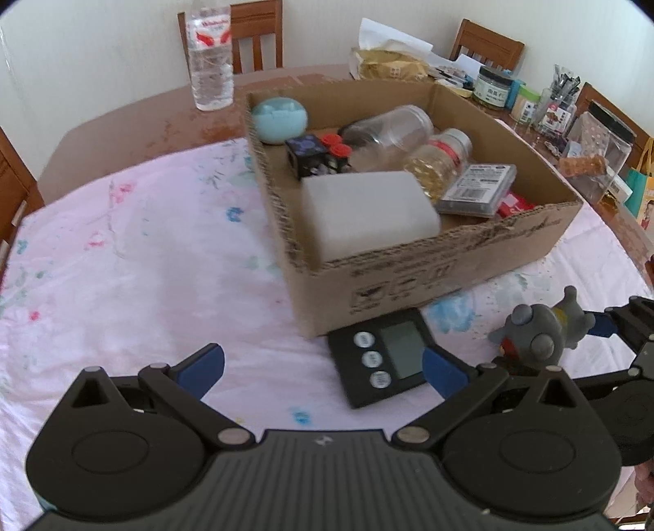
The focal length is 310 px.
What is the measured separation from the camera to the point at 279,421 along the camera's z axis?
6.40 inches

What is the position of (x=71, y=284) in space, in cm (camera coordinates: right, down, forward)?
(-22.5, 0.8, 20.2)

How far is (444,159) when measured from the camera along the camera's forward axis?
0.727ft

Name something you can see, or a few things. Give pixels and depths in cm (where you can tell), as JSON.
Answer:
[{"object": "timer", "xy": [388, 355], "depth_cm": 18.3}, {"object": "water bottle", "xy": [210, 56]}, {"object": "box", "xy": [408, 281], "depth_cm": 17.0}, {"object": "tissue bag", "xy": [392, 65], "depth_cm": 43.4}]

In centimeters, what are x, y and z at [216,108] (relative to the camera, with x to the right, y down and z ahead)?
(-16.3, -25.2, 39.3)

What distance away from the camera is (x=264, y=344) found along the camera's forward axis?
19.0cm

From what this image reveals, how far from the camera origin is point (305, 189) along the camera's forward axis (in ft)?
0.64

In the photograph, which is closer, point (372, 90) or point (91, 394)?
point (91, 394)

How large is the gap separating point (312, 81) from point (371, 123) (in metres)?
0.32

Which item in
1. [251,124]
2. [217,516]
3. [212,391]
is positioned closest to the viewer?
[217,516]

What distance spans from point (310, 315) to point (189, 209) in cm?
17.1

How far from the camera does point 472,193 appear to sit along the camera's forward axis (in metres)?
0.23

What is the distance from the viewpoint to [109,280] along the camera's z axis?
20.7 centimetres

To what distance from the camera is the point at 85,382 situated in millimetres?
69

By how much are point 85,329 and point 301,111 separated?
0.29 m

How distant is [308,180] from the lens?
0.20 meters

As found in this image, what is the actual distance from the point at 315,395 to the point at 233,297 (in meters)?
0.09

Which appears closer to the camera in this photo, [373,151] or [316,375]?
[316,375]
